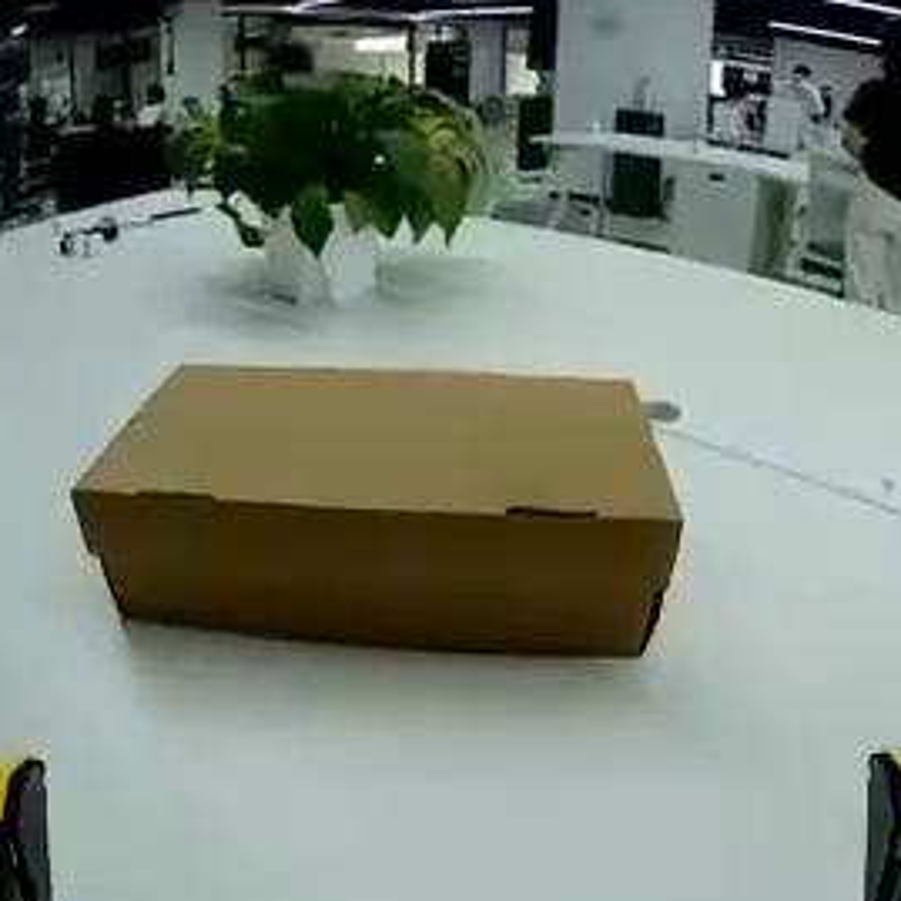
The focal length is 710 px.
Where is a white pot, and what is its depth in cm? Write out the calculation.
Position in the image: (336, 276)
Endpoints: (266, 261), (376, 261)
Apparent size = 376 - 266 = 110 px
Physical size ≈ 13.9 cm
Distance from the camera = focal length × physical size / apparent size = 710 × 13.9 / 110 = 89.7 cm
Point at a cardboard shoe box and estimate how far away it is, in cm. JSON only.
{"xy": [329, 504], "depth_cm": 31.3}
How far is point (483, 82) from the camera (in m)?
5.649
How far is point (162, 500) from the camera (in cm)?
31.8
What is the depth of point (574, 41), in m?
5.031
